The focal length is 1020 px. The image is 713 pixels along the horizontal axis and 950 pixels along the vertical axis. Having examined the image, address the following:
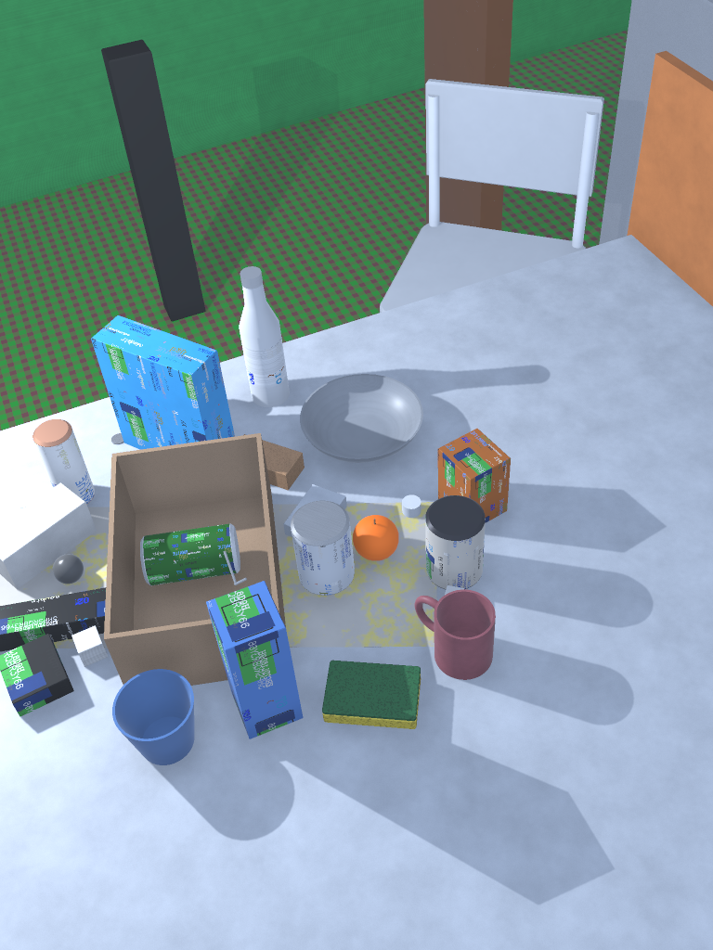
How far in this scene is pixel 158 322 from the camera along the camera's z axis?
323.1 cm

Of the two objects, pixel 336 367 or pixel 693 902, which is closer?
pixel 693 902

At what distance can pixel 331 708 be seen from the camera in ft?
3.867

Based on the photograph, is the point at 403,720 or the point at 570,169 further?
the point at 570,169

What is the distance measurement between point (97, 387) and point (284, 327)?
601 mm

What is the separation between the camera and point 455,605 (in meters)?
1.227

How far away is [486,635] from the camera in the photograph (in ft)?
3.844

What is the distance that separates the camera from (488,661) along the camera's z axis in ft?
4.005

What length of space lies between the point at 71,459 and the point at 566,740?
744 millimetres

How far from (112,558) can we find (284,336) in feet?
6.518

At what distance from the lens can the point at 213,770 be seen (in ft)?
3.812

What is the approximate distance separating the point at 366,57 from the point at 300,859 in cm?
357.8

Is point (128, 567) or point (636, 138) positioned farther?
point (636, 138)

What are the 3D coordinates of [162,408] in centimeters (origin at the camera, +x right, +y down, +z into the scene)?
(-27.0, -9.3, 141.7)

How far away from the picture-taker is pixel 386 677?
1.203 metres

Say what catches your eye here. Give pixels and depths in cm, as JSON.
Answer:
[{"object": "mug", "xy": [460, 622], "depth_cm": 125.4}]

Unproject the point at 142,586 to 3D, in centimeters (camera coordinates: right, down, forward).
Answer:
(-28.4, 14.8, 134.6)

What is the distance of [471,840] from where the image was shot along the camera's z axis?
108.8 cm
